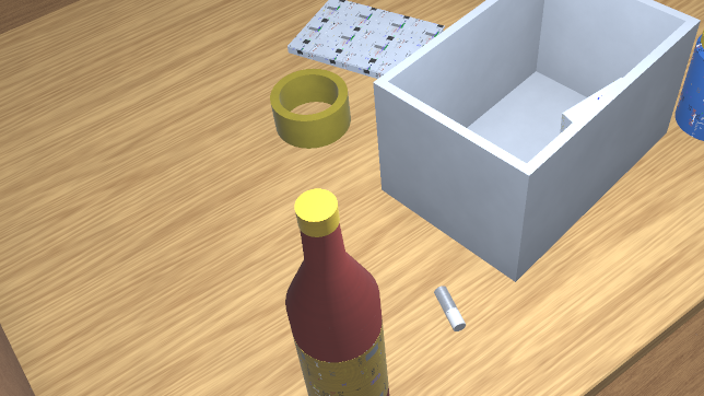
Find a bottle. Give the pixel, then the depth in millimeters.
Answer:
(337, 326), 606 millimeters

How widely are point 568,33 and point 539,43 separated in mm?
54

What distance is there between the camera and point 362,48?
43.86 inches

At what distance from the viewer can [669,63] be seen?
85.0cm

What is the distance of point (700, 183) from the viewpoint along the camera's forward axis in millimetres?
922

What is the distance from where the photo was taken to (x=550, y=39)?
1.014m

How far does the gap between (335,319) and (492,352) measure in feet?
0.846

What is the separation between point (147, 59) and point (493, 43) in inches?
20.25

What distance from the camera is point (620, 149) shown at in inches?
34.58

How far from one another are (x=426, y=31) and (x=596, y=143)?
0.392m

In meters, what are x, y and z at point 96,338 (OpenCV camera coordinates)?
(-0.272, 0.150, 0.850)

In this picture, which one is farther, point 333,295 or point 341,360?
point 341,360

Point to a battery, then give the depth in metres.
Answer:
(449, 309), 0.822 metres

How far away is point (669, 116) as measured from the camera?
0.950 metres

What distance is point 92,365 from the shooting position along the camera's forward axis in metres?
0.828

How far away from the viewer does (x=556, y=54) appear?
3.347 feet

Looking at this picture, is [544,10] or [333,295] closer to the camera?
[333,295]

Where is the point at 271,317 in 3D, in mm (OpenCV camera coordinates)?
(-86, 128, 849)

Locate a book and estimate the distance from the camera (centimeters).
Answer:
(361, 37), 113.0 centimeters
